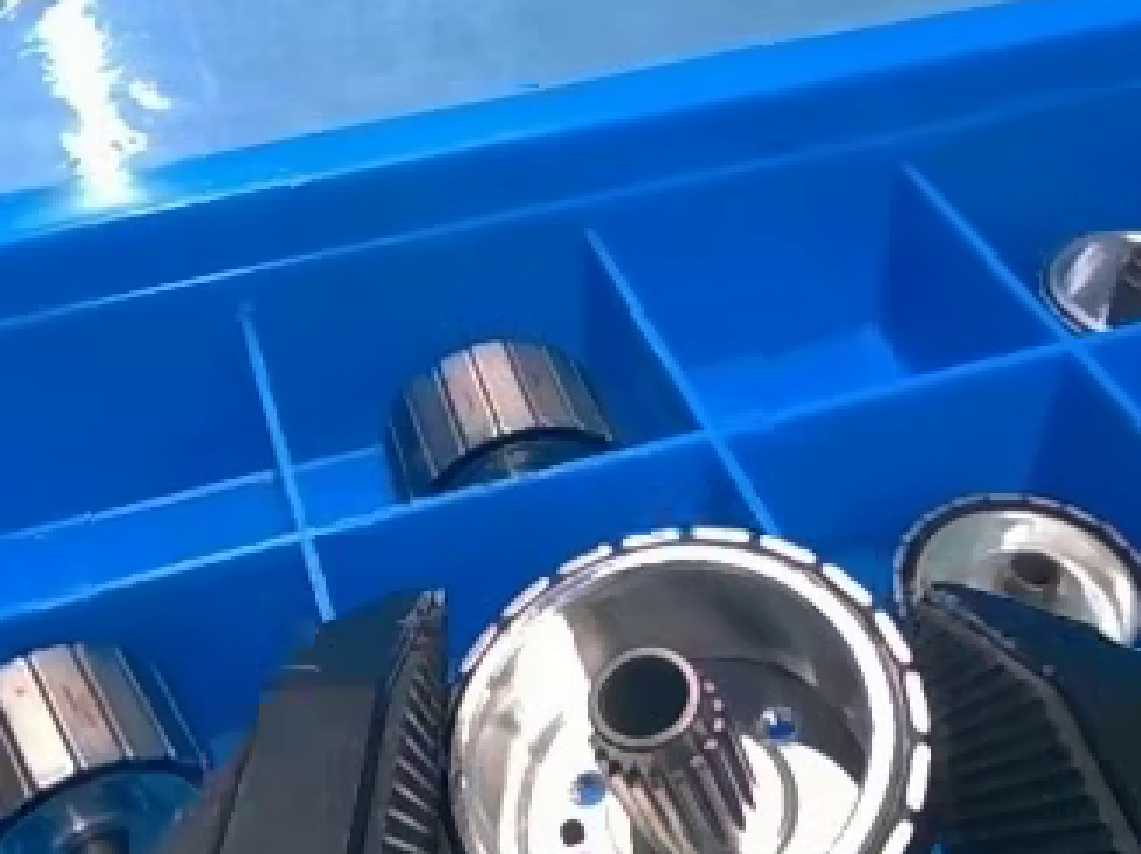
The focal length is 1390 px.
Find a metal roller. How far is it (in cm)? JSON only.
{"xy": [505, 407], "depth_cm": 18.2}
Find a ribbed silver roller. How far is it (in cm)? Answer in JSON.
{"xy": [691, 715], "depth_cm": 8.6}
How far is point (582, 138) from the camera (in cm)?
19.1
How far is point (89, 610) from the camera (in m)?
0.161
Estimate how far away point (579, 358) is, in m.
0.208
